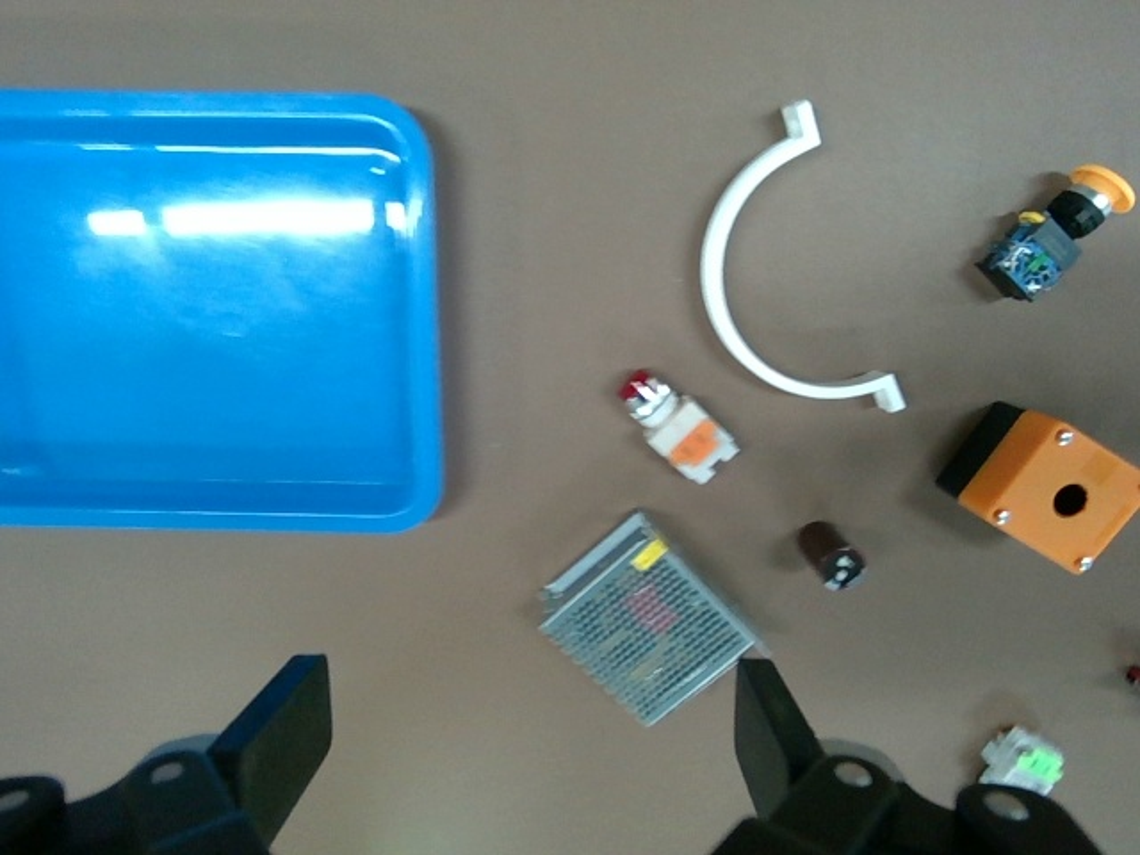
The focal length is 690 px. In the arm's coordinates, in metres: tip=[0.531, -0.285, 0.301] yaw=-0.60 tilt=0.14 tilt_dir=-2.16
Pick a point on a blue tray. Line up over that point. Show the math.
Blue tray: at (219, 360)
Spot straight below the gripper: (558, 424)
Error right in the image ≈ -0.221 m
Error up in the image ≈ 0.047 m
Image right, in the arm's axes = (cos(yaw), sin(yaw)) = (cos(-0.60), sin(-0.60)) = (0.825, -0.565)
Image up, in the arm's axes = (-sin(yaw), cos(yaw)) = (0.565, 0.825)
Move = error right × image right + error up × image up = -0.221 × (0.825, -0.565) + 0.047 × (0.565, 0.825) = (-0.156, 0.164) m
Goal = tip + move = (0.531, -0.285) + (-0.156, 0.164) = (0.375, -0.121) m
Length of the move = √((-0.156)² + 0.164²) = 0.226 m
Lined up before the move (within 0.02 m)? 0.226 ≥ 0.02, so no
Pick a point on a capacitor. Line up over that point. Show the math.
Capacitor: at (841, 565)
Spot straight below the gripper: (558, 424)
Error right in the image ≈ 0.179 m
Error up in the image ≈ -0.087 m
Image right, in the arm's axes = (cos(yaw), sin(yaw)) = (cos(-0.60), sin(-0.60)) = (0.825, -0.565)
Image up, in the arm's axes = (-sin(yaw), cos(yaw)) = (0.565, 0.825)
Move = error right × image right + error up × image up = 0.179 × (0.825, -0.565) + (-0.087) × (0.565, 0.825) = (0.099, -0.173) m
Goal = tip + move = (0.531, -0.285) + (0.099, -0.173) = (0.630, -0.458) m
Length of the move = √(0.099² + (-0.173)²) = 0.199 m
Lined up before the move (within 0.02 m)? 0.199 ≥ 0.02, so no
